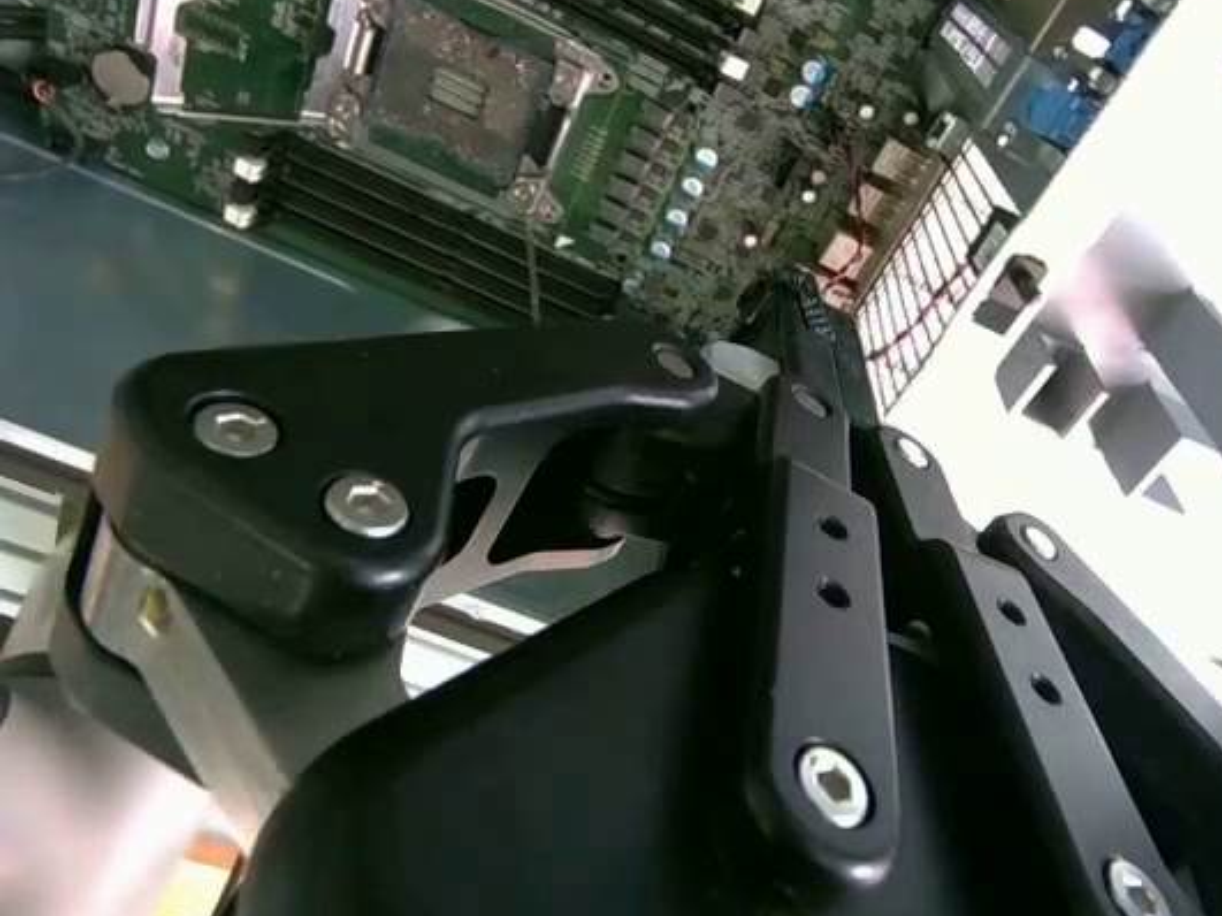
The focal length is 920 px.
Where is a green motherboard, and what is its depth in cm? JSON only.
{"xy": [502, 84], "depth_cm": 33.0}
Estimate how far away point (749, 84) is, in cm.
32.9
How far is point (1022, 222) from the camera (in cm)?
19.8
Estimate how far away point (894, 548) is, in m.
0.112
